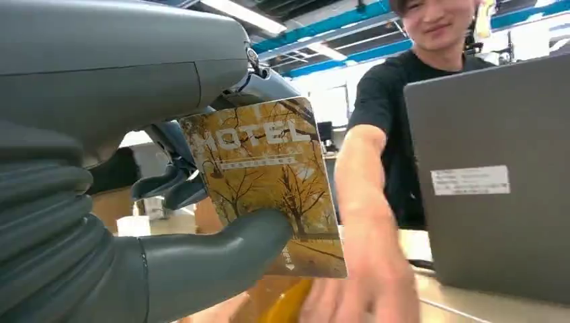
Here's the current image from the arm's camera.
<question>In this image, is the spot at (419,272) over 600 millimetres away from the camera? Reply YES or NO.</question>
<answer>NO</answer>
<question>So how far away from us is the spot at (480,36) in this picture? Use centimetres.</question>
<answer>about 154.0 centimetres</answer>
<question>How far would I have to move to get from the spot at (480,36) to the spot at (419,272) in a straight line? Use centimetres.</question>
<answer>about 166.7 centimetres</answer>
